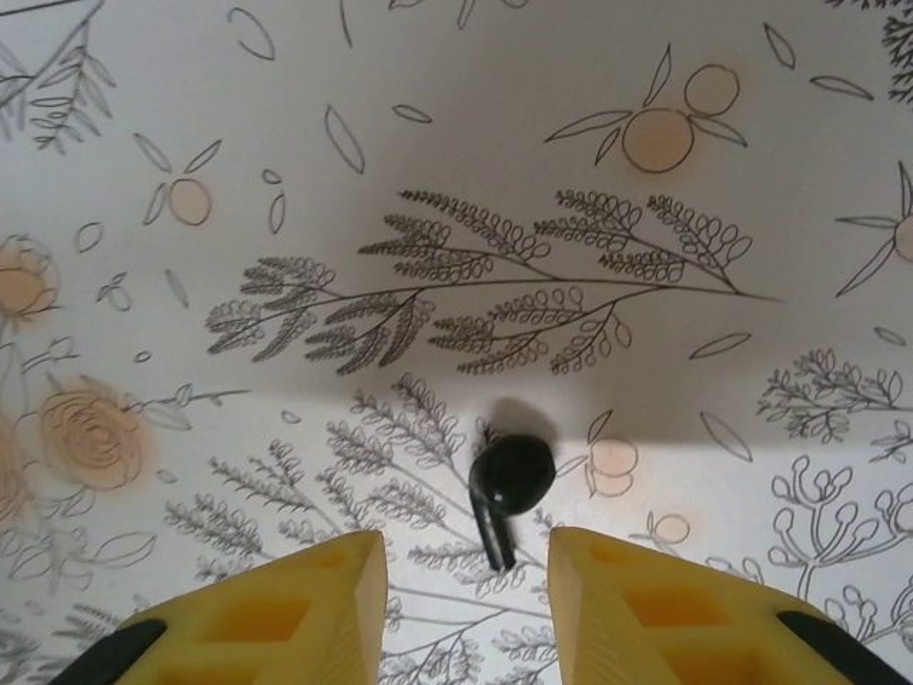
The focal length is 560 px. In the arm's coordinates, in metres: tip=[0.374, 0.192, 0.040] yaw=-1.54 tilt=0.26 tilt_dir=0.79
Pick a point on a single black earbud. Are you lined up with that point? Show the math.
Single black earbud: pixel (511, 478)
Where the gripper would land: (481, 503)
Offset right in the picture ≈ 0.005 m
Offset up in the picture ≈ 0.006 m
Picture right, in the arm's axes = (cos(yaw), sin(yaw)) = (cos(-1.54), sin(-1.54)) = (0.031, -1.000)
Picture up, in the arm's axes = (-sin(yaw), cos(yaw)) = (1.000, 0.031)
Move = offset right × picture right + offset up × picture up = 0.005 × (0.031, -1.000) + 0.006 × (1.000, 0.031) = (0.006, -0.005) m
New position = tip + move = (0.374, 0.192) + (0.006, -0.005) = (0.380, 0.187) m
Length of the move = √(0.006² + (-0.005)²) = 0.008 m
Lined up (within 0.02 m)? 0.008 < 0.02, so yes
